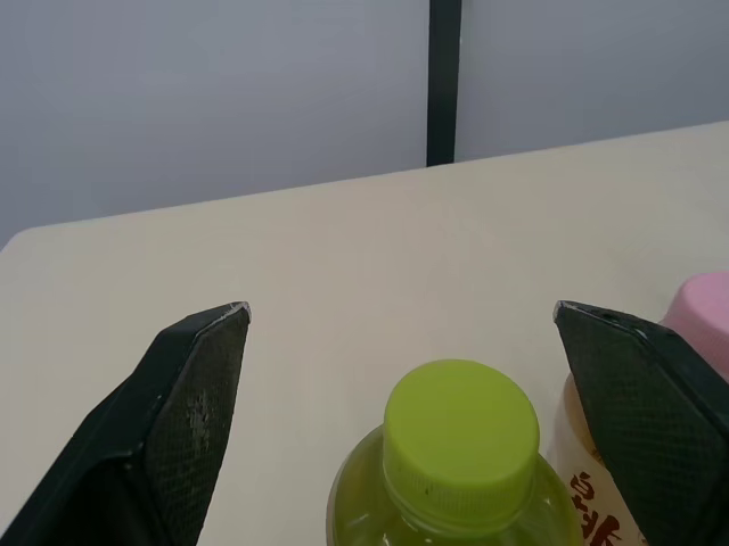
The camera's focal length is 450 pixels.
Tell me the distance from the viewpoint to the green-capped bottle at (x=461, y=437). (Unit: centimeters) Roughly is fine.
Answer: The depth is 8 cm.
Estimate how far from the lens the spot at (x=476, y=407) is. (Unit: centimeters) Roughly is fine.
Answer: Close to 9 cm.
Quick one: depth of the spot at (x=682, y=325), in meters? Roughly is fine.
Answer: The depth is 0.11 m.
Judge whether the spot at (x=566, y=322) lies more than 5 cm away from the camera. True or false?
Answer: true
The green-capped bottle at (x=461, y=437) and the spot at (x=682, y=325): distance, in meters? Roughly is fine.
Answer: The distance is about 0.07 m.
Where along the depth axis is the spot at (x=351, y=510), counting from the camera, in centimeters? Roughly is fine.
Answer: 10 cm from the camera.
